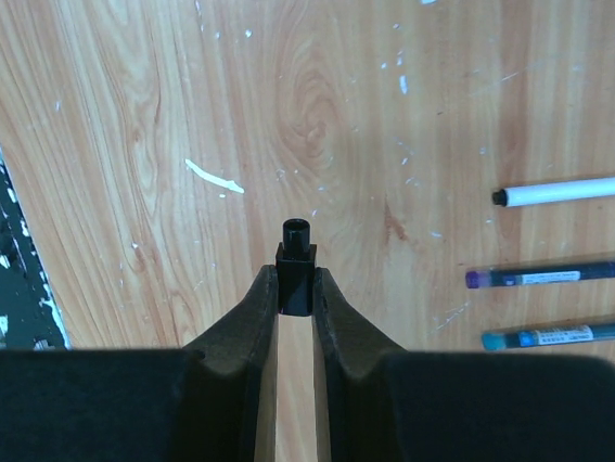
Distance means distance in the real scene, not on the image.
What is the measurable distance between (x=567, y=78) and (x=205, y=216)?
19.6 centimetres

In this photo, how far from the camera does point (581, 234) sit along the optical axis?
234 millimetres

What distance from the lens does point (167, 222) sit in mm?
231

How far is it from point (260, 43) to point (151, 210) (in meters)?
0.105

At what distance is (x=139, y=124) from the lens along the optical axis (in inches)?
8.31

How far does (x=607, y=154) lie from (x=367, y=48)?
5.38 inches

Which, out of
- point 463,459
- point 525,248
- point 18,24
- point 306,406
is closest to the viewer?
point 463,459

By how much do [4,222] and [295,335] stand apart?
17.8 cm

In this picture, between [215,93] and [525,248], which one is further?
[525,248]

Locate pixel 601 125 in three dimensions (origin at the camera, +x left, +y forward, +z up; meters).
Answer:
(-0.148, 0.212, 0.053)

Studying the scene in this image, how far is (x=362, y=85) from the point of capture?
0.671 ft

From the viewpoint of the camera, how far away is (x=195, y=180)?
22.2 centimetres

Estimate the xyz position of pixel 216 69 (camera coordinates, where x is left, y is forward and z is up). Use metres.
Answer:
(0.044, 0.202, 0.078)

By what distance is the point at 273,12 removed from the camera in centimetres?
19.3

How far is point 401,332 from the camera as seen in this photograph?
25.7cm

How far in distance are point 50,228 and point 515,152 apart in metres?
0.254

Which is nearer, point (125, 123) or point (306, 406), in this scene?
point (125, 123)

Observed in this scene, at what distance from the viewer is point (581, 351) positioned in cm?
26.2

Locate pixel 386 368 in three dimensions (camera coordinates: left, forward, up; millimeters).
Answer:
(-7, 40, -13)

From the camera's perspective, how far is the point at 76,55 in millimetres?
199

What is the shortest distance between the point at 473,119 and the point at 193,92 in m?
0.140

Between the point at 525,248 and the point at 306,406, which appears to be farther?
the point at 306,406

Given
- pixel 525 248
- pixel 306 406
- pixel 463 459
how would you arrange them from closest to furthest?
pixel 463 459, pixel 525 248, pixel 306 406
